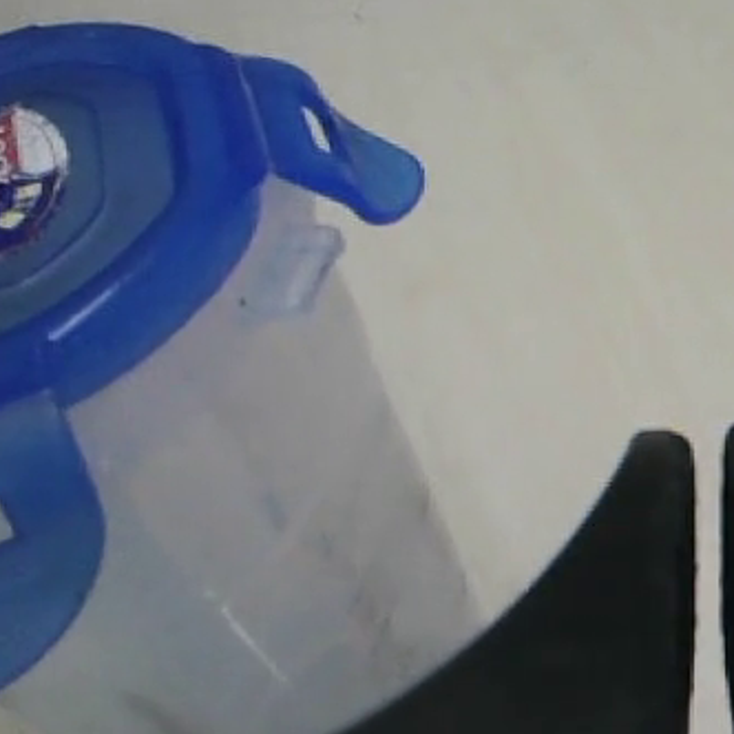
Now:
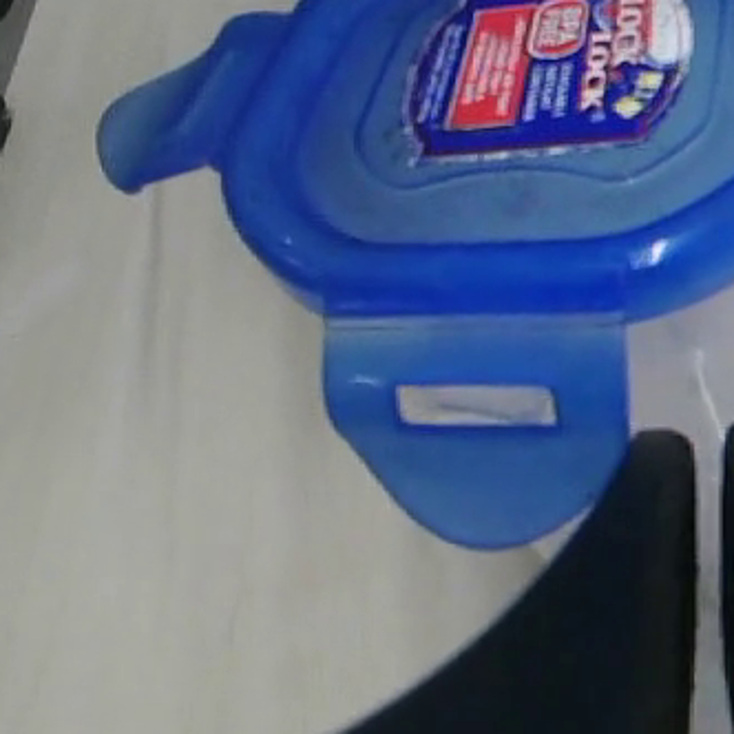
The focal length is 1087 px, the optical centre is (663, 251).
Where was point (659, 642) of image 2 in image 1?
on the gripper
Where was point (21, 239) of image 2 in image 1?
out of view
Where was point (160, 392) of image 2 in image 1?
out of view
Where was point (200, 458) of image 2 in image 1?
out of view
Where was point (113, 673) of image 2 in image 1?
out of view
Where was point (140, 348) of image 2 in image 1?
out of view
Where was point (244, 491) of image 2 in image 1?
out of view
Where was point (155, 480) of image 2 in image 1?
out of view
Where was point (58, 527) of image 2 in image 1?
out of view
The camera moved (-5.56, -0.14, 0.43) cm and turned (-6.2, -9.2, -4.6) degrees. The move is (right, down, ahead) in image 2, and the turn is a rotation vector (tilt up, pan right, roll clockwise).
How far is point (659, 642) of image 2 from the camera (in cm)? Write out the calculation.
In image 1: it moves with the camera, so can't triangulate
Depth by eye ≈ 7.3 cm
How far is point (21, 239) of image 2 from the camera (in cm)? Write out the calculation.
In image 1: out of view, so can't triangulate
Depth by eye ≈ 44.3 cm
